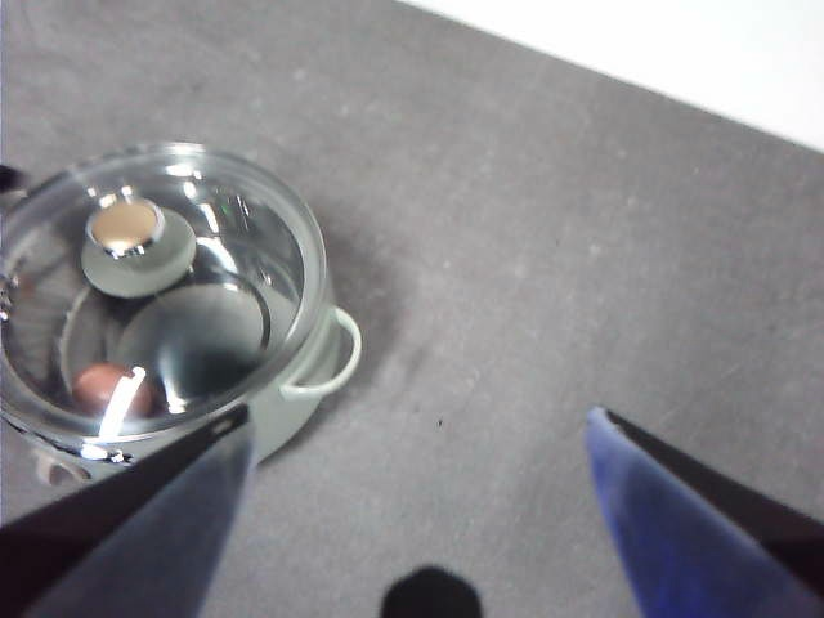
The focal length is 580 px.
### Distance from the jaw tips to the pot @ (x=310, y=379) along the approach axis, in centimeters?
Roughly 24.5 centimeters

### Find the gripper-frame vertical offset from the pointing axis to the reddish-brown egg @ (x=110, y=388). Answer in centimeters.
Down: 13.3 centimeters

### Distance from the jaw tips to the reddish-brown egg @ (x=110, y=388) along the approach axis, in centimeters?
Roughly 25.4 centimeters

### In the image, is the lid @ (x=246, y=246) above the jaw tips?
Yes

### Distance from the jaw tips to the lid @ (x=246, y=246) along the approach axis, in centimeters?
Roughly 37.3 centimeters

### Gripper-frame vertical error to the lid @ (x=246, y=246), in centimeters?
Down: 6.1 centimeters

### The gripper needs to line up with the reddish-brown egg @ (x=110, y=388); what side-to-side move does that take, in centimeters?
Left: 22.3 centimeters

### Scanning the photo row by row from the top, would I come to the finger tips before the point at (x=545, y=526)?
Yes

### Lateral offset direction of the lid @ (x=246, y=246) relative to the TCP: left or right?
Left

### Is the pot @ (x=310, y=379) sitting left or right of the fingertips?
Left

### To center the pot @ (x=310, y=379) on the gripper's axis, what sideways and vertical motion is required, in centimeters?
Left: 7.7 centimeters, then down: 12.1 centimeters

